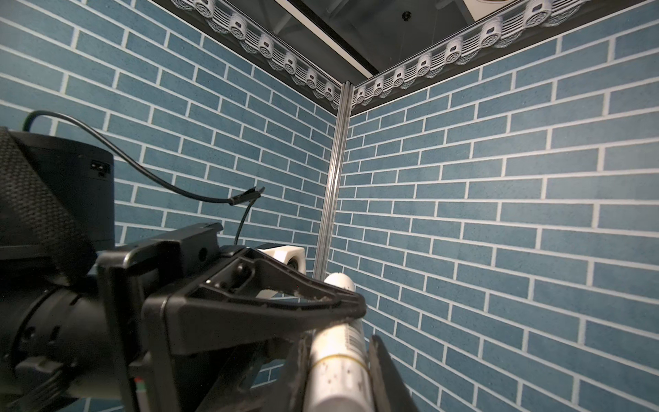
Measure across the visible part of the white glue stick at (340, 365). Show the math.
Physical span ≈ 2.2 cm
Opposite edges: (310, 365), (366, 365)
Span in the image = 366 - 310 = 56 px
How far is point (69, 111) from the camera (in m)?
0.431
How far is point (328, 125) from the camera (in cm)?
83.1
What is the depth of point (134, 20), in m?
0.482
